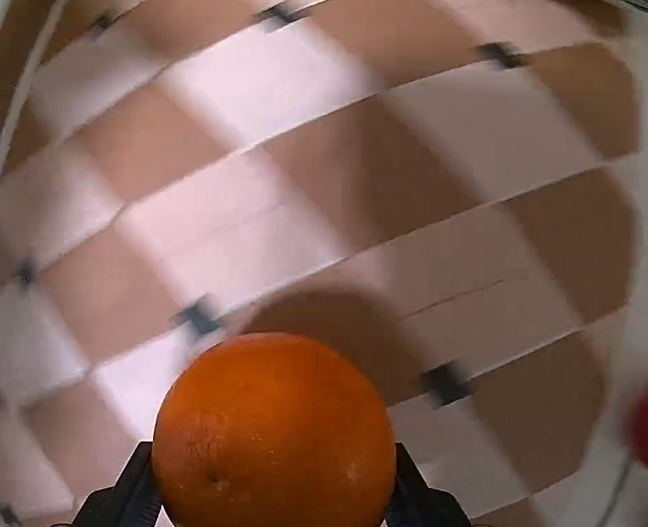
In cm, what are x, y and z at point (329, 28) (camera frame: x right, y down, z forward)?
(0.5, -9.8, 16.0)

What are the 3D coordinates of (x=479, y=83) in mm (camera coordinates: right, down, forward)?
(62, -73, 151)

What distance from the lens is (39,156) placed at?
0.170 m

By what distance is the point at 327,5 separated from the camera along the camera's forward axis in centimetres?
16.1

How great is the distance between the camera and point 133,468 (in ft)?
0.288

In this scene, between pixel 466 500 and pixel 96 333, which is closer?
pixel 466 500

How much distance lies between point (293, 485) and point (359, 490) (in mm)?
15

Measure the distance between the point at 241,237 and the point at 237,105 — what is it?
5.4 centimetres

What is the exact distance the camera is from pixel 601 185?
0.143m

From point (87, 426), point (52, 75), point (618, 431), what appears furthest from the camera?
point (52, 75)

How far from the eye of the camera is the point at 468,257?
146 mm

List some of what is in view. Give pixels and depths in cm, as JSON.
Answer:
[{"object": "checkered mat", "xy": [342, 181], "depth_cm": 15.3}]

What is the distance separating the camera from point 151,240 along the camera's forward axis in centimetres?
15.8

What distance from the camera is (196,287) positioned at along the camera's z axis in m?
0.154

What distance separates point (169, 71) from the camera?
6.52 inches

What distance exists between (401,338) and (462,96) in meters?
0.095

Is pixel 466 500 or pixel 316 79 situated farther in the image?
pixel 316 79
